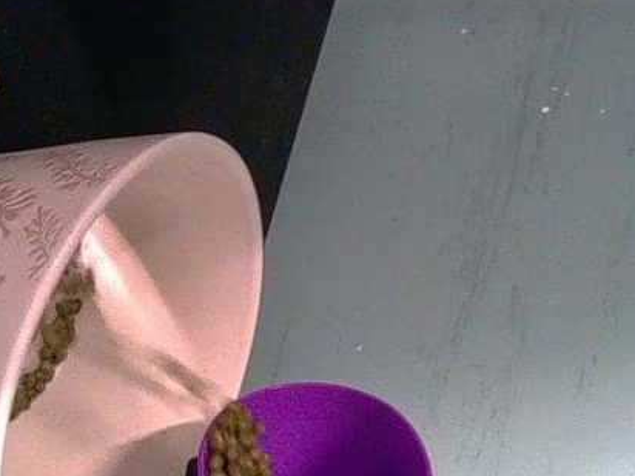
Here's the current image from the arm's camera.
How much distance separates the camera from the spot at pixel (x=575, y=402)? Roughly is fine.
66 centimetres.
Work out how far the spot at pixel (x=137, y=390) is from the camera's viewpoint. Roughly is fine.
22 centimetres.
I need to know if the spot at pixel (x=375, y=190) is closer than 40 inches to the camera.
Yes.
